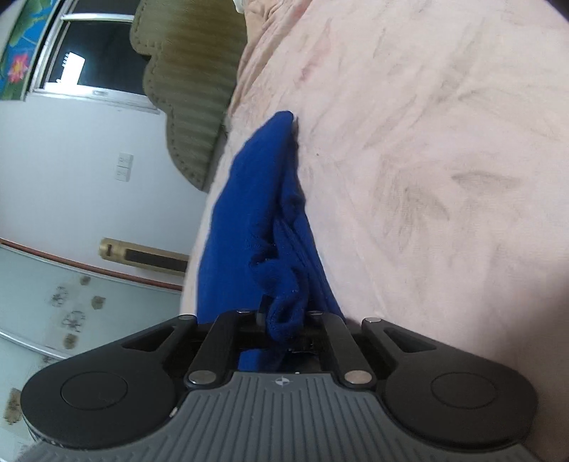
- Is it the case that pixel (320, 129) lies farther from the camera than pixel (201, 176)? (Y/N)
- N
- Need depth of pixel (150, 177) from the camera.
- 1.4 m
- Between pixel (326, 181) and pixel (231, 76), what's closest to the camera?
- pixel (326, 181)
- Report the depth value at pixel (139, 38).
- 1.0 m
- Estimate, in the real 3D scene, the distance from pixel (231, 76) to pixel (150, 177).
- 0.7 m
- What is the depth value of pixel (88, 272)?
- 1.5 m
